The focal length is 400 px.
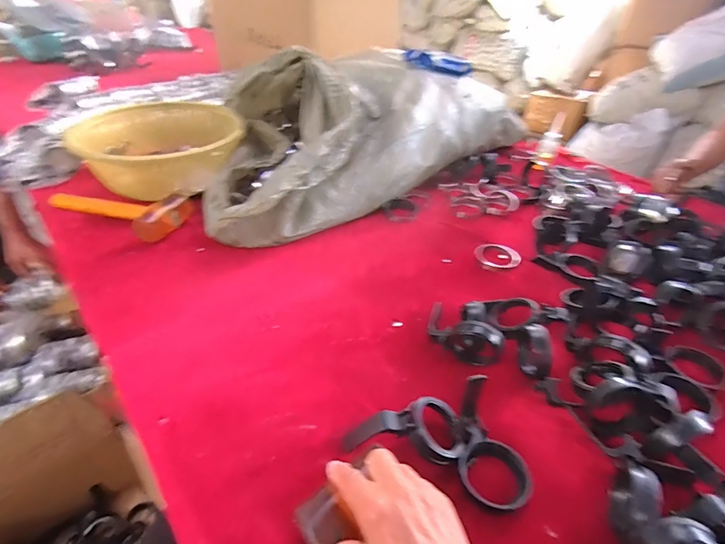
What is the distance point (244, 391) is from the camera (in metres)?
0.514

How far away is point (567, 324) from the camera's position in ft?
1.912

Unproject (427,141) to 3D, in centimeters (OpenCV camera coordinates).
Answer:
(15.8, -31.6, 97.1)

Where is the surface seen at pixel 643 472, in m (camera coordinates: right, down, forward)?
(0.267, 0.191, 0.380)

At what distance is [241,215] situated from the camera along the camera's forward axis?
2.149ft

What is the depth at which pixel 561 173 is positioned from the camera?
3.378 feet

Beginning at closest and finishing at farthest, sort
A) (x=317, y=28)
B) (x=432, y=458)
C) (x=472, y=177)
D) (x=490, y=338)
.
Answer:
1. (x=432, y=458)
2. (x=490, y=338)
3. (x=472, y=177)
4. (x=317, y=28)

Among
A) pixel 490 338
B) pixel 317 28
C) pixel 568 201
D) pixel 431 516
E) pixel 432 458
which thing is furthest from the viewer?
pixel 317 28

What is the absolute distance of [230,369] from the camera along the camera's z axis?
54.0 cm

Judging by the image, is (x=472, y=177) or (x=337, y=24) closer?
(x=472, y=177)

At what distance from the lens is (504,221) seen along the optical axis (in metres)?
0.882

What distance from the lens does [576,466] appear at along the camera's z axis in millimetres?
451

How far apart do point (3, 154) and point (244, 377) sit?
997 mm

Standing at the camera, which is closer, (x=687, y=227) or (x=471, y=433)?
(x=471, y=433)

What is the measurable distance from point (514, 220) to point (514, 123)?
0.517 metres

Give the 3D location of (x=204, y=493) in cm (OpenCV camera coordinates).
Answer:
(-16.2, 22.6, 40.8)

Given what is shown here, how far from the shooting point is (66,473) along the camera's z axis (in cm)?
95.0

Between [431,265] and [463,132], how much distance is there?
49.9 centimetres

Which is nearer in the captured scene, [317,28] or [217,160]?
[217,160]

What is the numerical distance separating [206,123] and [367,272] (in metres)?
0.862

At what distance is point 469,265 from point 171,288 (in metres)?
0.516

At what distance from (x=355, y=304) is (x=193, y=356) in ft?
0.827

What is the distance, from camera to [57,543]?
3.201ft
